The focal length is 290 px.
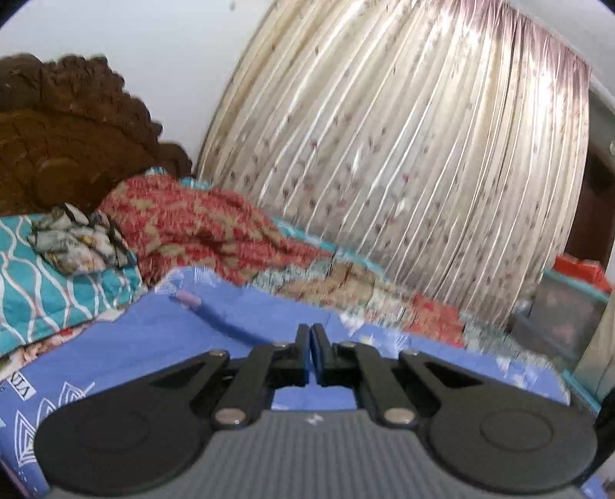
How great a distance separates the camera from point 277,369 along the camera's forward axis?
0.307ft

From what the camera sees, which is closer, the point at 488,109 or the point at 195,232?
the point at 195,232

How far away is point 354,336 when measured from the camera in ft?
2.36

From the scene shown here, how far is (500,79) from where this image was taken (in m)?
1.10

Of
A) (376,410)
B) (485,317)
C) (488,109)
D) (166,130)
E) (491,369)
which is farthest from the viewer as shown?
(485,317)

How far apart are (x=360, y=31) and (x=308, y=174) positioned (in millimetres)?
867

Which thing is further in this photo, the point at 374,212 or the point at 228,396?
the point at 374,212

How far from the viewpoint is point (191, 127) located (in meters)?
1.19

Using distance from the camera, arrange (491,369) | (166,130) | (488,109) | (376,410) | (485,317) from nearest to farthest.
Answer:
1. (376,410)
2. (491,369)
3. (166,130)
4. (488,109)
5. (485,317)

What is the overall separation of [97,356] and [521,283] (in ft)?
5.92

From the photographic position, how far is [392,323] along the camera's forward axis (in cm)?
81.6

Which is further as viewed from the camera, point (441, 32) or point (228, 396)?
point (441, 32)

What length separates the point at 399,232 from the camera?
136.3 cm

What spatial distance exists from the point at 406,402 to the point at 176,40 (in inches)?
51.64

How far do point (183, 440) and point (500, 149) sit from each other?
1.66 meters

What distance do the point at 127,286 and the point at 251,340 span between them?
13.53 inches

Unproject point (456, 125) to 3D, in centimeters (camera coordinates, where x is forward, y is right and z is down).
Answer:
(120.1, 71.4, -69.6)

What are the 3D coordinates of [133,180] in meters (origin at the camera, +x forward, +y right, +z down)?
(0.819, -0.639, -0.286)

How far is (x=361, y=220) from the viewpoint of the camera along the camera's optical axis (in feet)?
4.46

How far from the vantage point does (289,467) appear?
0.142 ft

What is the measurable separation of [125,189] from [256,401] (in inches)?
39.04

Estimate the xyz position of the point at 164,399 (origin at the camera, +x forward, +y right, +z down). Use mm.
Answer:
(60, -39, 35)

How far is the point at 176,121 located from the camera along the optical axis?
1070 millimetres
